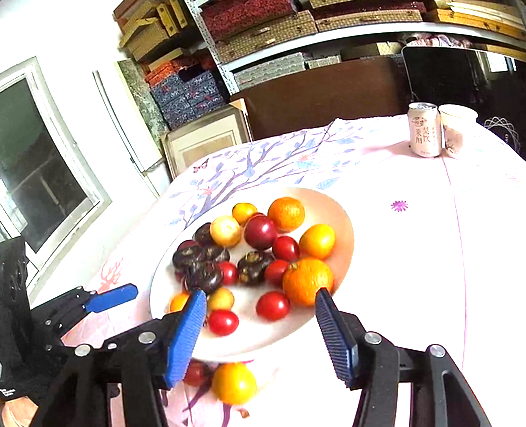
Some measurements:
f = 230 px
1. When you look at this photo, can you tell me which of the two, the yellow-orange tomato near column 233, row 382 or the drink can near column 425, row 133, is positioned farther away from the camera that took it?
drink can
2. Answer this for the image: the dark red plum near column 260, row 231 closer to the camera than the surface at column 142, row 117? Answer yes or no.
Yes
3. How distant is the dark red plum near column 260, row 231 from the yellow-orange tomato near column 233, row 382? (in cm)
16.5
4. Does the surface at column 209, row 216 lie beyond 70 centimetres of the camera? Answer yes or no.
No
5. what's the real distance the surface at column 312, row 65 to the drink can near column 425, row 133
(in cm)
94.2
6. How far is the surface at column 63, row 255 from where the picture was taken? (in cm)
89.3
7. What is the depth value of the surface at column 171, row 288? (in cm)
28.2
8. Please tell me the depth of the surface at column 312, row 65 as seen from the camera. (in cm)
101.4
